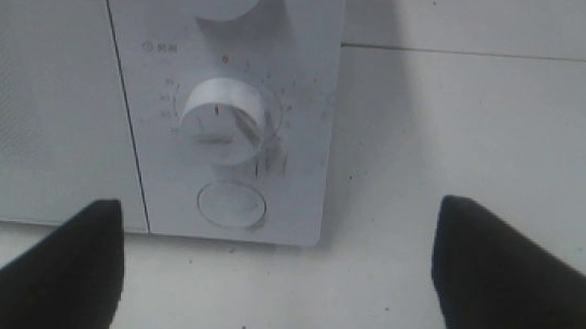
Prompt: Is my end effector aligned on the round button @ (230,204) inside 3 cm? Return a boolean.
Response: false

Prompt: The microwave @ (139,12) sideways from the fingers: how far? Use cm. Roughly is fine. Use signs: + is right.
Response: -5

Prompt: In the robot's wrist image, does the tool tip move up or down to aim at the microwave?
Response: up

